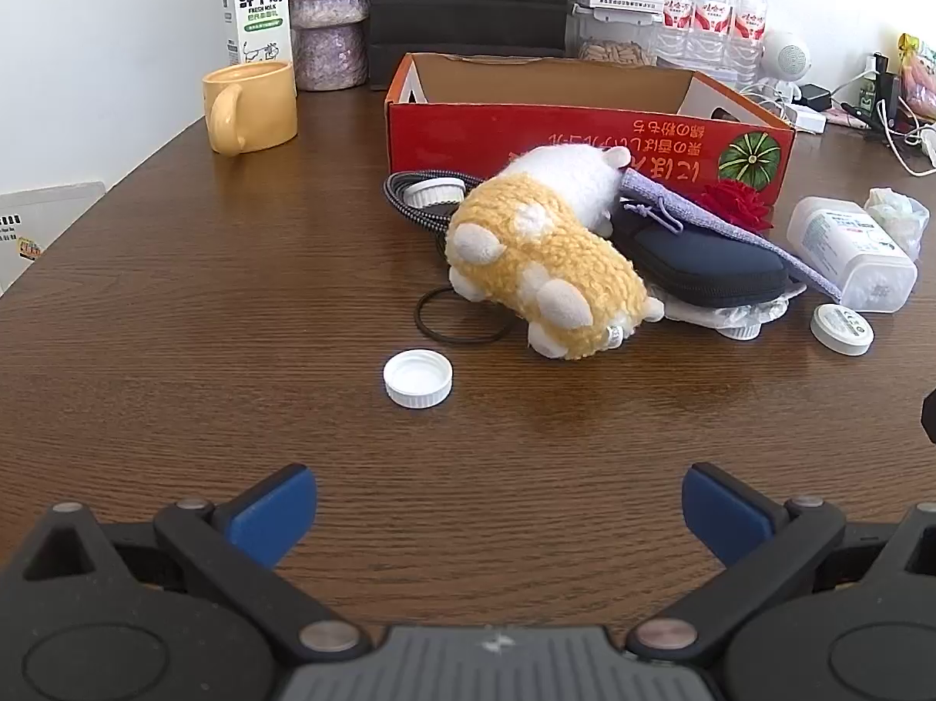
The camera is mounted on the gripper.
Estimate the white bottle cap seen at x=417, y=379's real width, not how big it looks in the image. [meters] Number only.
0.031

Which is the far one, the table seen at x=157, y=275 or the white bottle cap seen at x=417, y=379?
table

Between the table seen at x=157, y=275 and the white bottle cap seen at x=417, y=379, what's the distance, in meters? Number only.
0.209

